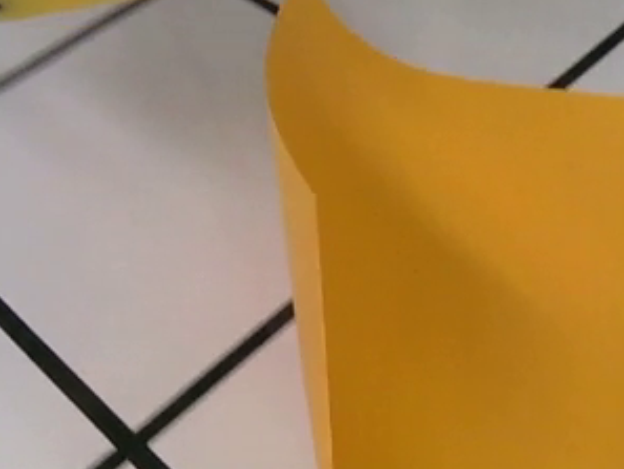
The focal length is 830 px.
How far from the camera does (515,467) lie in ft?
0.421

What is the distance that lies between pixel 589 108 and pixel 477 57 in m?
0.035

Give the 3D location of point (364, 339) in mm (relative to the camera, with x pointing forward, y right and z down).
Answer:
(142, 9, 18)

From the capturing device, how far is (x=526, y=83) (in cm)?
19.2

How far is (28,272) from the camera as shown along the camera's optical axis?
16.7 centimetres

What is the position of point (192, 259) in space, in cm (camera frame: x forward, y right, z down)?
(16.6, -2.4, 0.5)

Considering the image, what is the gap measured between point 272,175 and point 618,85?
0.081 m

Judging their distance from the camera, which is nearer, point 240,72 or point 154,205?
point 154,205

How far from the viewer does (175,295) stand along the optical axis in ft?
0.526

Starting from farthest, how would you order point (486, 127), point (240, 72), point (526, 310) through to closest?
point (240, 72) > point (486, 127) > point (526, 310)

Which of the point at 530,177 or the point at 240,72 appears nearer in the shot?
the point at 530,177

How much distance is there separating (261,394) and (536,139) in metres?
0.076

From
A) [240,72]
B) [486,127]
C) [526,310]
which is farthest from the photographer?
[240,72]

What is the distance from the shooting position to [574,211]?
0.158m

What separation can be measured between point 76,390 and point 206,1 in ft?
0.376

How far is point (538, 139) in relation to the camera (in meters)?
0.169

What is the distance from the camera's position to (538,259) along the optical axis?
0.152 meters

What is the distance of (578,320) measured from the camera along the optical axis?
0.144m

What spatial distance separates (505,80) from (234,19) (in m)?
0.069

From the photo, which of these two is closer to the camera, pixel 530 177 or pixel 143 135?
pixel 530 177

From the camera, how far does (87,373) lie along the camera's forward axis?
150mm

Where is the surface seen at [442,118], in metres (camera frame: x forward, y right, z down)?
(0.173, 0.027, -0.023)

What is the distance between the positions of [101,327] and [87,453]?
26 mm
